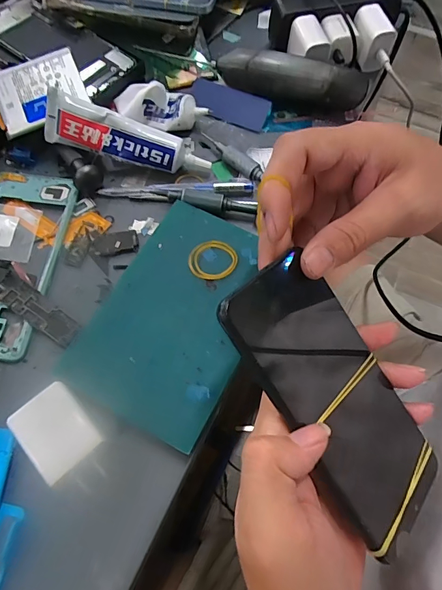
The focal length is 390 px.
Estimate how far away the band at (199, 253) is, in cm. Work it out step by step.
Edge pixels: (187, 260), (238, 260)
Actual size ≈ 3.9 cm
Size in the image = 238 − 187 = 51 px
Distance = focal length × actual size ÷ size in the image = 390 × 3.9 ÷ 51 = 29.8 cm
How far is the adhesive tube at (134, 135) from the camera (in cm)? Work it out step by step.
Edge pixels: (47, 104), (210, 171)
Actual size ≈ 15.1 cm
Size in the image = √((210 − 47)² + (171 − 104)²) = 176 px
Distance = focal length × actual size ÷ size in the image = 390 × 15.1 ÷ 176 = 33.5 cm
